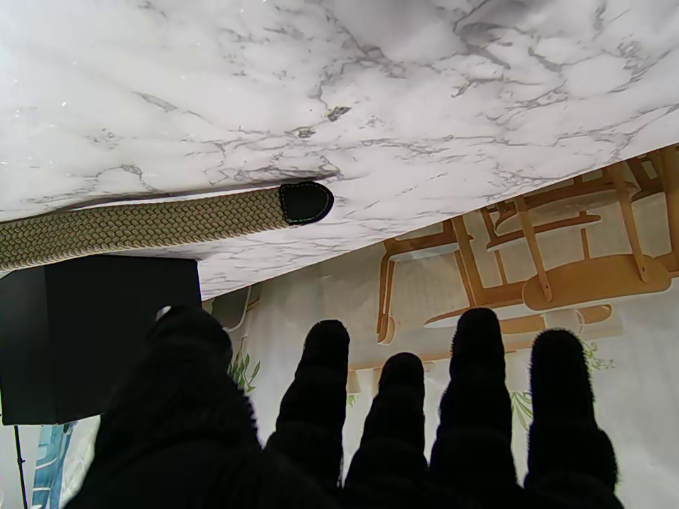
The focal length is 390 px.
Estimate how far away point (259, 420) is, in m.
0.757
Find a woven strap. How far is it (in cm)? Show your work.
Location: (54, 237)
Edge pixels: (129, 204), (136, 248)
Span in pixels = sqrt((136 - 129)^2 + (248 - 204)^2) = 45 px
Physical span ≈ 3.1 cm
Depth = focal length * physical span / span in pixels = 390 * 3.1 / 45 = 26.9 cm
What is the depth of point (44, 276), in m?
0.329
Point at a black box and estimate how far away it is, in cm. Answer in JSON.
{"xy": [76, 306], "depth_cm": 34.3}
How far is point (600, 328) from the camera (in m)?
0.511
